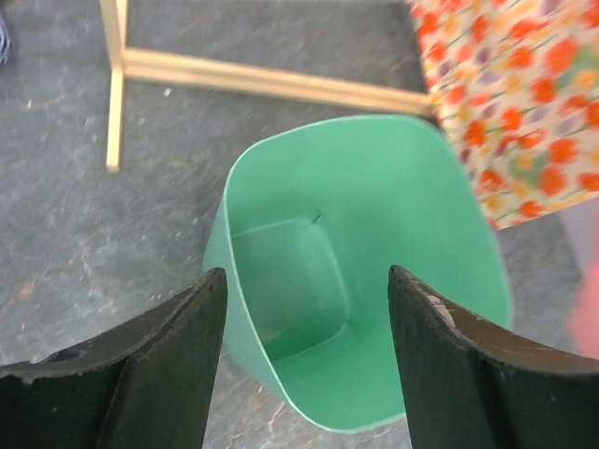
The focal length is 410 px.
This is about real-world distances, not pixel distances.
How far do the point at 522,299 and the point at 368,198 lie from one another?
0.398m

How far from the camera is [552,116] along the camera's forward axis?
49.4 centimetres

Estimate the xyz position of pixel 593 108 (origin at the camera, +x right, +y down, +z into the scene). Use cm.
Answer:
(34.0, -13.4, 45.3)

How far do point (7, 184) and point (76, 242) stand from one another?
97 mm

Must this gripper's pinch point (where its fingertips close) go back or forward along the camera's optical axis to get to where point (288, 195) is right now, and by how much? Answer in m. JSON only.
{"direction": "forward", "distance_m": 0.298}

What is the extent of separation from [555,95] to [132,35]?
1.807ft

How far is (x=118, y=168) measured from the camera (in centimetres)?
49.3

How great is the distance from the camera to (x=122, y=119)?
50.8 centimetres

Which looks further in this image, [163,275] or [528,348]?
[163,275]

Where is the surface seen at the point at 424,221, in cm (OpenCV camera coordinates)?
(11.9, -0.3, 38.2)

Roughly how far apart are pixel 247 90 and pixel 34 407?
0.565 metres

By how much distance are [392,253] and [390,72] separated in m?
0.379

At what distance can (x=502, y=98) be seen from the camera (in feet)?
1.786

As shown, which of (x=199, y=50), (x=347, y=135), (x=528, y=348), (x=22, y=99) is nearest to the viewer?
(x=528, y=348)

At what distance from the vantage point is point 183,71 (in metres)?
0.525

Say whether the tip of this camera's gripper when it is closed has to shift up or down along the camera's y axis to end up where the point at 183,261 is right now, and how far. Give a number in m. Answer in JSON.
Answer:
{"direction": "down", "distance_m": 0.026}

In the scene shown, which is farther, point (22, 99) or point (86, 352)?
point (22, 99)

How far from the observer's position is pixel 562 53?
470 mm

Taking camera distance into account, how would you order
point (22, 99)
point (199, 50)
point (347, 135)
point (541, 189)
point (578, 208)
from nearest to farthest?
point (347, 135) < point (22, 99) < point (541, 189) < point (199, 50) < point (578, 208)

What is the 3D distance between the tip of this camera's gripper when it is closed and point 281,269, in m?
0.386

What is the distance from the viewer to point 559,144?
1.603 ft

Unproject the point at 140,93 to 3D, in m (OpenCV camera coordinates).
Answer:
(-0.206, -0.170, 0.529)

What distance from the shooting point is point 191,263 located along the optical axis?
1.634 feet

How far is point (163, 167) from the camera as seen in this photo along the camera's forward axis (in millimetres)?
515

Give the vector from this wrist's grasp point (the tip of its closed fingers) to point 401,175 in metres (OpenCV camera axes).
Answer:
(0.093, -0.065, 0.228)

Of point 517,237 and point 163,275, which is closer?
point 163,275

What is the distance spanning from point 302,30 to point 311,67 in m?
0.067
